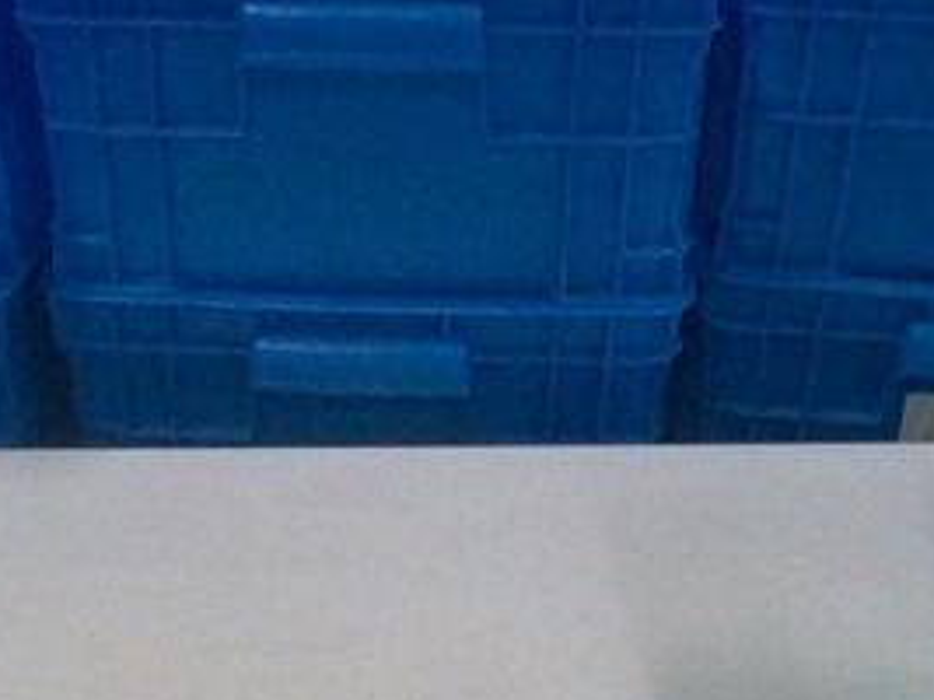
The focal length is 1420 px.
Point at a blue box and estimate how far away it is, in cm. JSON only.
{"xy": [439, 117], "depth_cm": 62.7}
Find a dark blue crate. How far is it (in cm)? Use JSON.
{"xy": [166, 369], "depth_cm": 69.6}
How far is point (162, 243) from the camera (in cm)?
66.3
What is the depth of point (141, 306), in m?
0.676
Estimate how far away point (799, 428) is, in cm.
74.2
